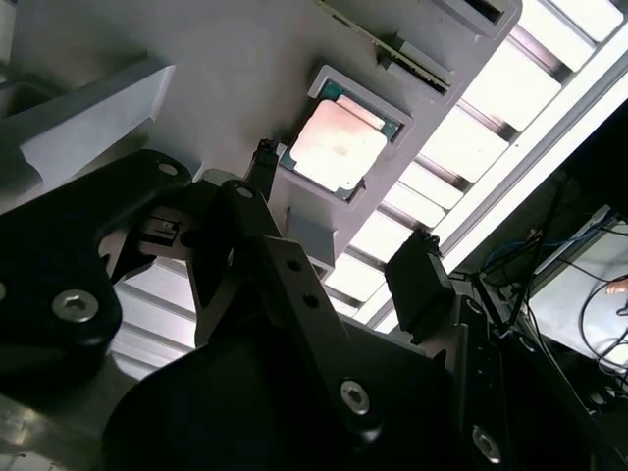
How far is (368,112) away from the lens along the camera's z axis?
0.675 ft

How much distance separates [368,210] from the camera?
251mm

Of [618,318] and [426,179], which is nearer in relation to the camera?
[426,179]

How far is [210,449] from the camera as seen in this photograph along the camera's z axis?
0.054 meters

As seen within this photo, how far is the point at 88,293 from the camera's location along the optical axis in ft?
0.207

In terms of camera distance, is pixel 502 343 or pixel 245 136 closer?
pixel 502 343

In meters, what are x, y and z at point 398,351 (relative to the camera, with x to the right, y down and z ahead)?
(0.019, 0.026, 0.086)

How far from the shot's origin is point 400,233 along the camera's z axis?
0.269 metres

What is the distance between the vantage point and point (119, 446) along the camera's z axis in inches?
2.01

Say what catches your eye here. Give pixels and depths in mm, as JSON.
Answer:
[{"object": "cpu", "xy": [338, 146], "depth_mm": 212}]

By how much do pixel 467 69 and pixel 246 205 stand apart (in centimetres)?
16.1

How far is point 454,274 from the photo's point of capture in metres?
1.246

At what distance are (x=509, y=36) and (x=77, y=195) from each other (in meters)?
0.217

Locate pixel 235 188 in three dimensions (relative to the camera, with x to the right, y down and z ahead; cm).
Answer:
(-2.2, -1.3, 10.9)

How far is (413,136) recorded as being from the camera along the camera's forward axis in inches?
8.81

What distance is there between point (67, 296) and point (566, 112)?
0.260 m

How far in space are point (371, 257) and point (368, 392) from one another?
0.221m

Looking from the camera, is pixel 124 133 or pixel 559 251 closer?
pixel 124 133
